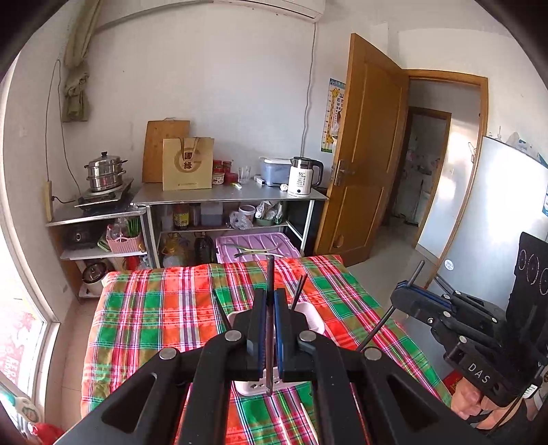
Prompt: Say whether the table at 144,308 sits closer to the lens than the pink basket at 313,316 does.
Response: no

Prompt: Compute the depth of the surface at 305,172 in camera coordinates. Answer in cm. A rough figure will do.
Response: 121 cm

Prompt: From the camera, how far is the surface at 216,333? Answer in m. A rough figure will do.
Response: 0.42 m

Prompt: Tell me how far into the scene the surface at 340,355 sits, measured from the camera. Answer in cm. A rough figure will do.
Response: 7 cm

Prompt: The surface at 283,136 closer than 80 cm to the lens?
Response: no

